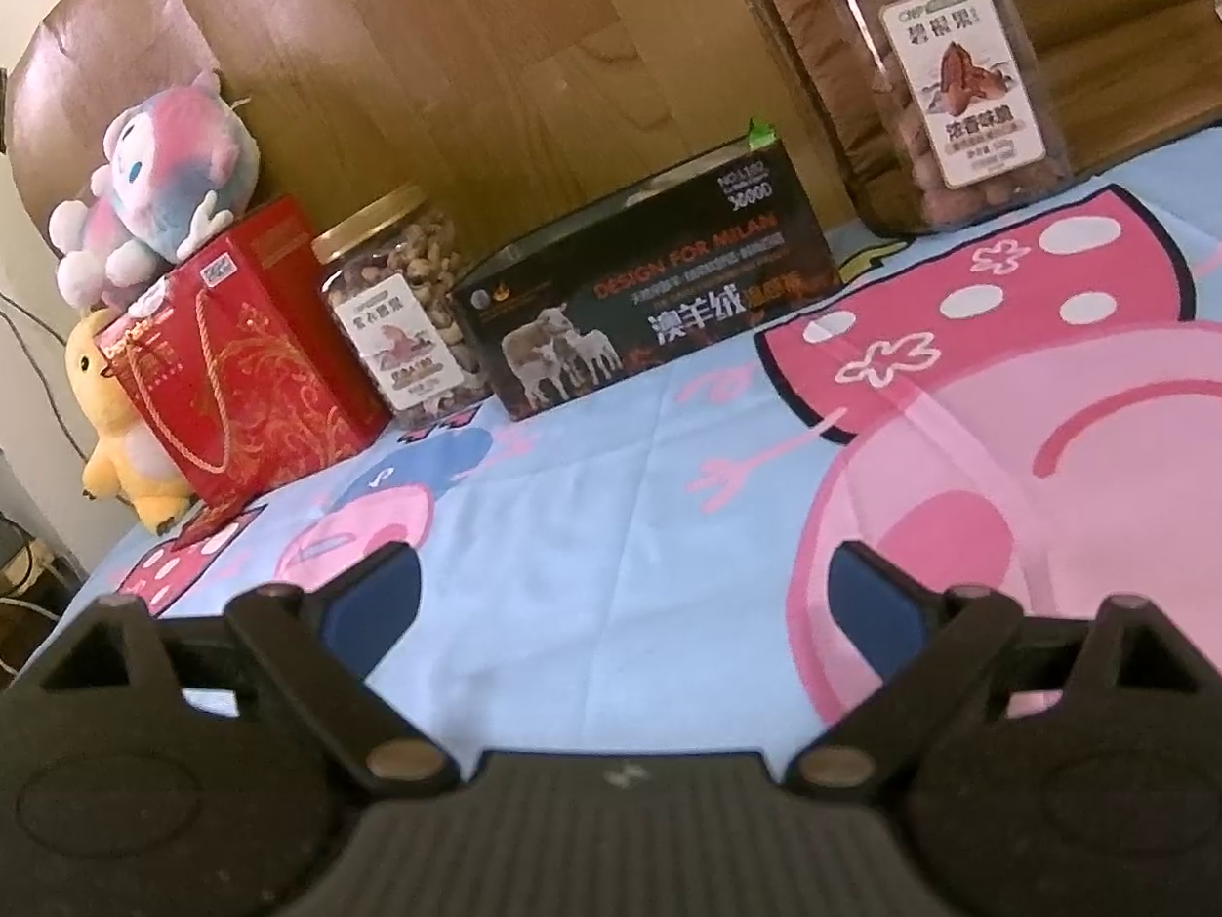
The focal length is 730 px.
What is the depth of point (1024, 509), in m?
0.170
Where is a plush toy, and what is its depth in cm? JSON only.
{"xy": [127, 463], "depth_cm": 57.1}
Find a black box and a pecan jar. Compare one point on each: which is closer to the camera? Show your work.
Black box: at (712, 247), depth ~ 35.5 cm
Pecan jar: at (392, 261), depth ~ 45.5 cm
Compare the depths: 35.5 < 45.5
Closer to the camera: black box
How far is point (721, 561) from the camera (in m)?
0.219
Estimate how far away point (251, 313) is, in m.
0.473
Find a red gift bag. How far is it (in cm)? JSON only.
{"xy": [240, 371], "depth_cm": 49.6}
